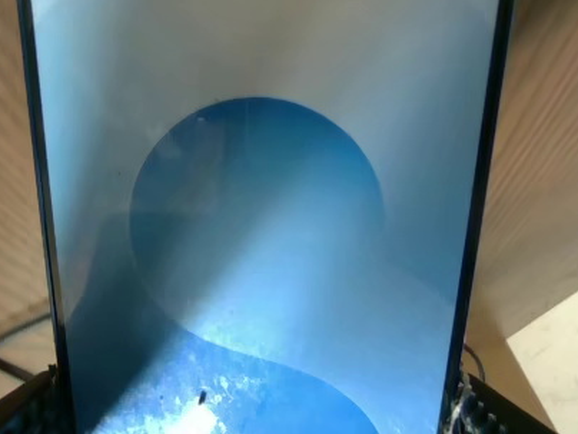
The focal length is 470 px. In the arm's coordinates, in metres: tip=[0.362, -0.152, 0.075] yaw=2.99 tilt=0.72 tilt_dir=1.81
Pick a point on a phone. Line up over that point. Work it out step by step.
Phone: at (263, 109)
Going straight down, the gripper lands at: (254, 398)
Gap right in the picture ~ 0.012 m
Gap up in the picture ~ 0.044 m
Picture right, in the arm's axes = (cos(yaw), sin(yaw)) = (cos(2.99), sin(2.99)) = (-0.989, 0.151)
Picture up, in the arm's axes = (-sin(yaw), cos(yaw)) = (-0.151, -0.989)
Move = gap right * picture right + gap up * picture up = 0.012 * (-0.989, 0.151) + 0.044 * (-0.151, -0.989) = (-0.019, -0.042) m
Target = tip + move = (0.362, -0.152) + (-0.019, -0.042) = (0.343, -0.194) m
Distance to move = sqrt((-0.019)**2 + (-0.042)**2) = 0.046 m
Already lined up (within 0.02 m)? 0.046 >= 0.02, so no
